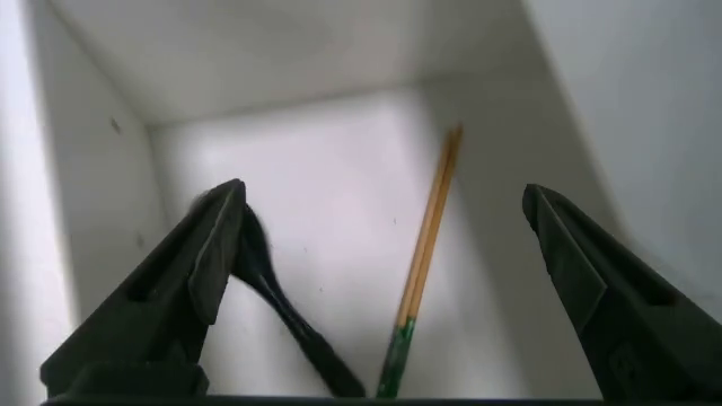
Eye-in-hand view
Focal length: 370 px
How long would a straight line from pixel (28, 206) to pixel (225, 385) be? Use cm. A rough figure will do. 18 centimetres.
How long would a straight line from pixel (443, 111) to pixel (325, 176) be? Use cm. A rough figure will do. 13 centimetres.
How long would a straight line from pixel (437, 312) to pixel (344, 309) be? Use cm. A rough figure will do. 7 centimetres.
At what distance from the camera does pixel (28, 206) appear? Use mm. 111 millimetres.
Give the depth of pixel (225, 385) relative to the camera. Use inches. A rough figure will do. 10 inches.
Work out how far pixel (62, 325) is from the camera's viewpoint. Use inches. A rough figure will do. 4 inches.
